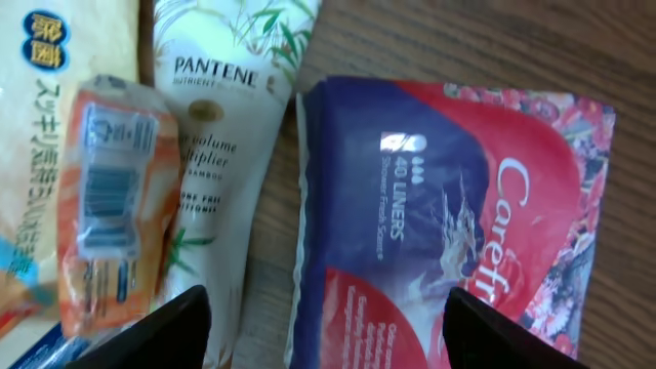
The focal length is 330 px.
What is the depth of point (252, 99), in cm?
12.5
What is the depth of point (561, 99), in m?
0.127
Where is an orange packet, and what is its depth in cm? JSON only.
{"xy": [108, 195], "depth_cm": 9.3}
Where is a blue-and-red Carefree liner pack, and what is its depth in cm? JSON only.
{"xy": [441, 206], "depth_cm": 11.7}
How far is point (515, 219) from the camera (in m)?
0.122
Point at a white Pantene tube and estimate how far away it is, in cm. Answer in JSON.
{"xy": [220, 123], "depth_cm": 11.8}
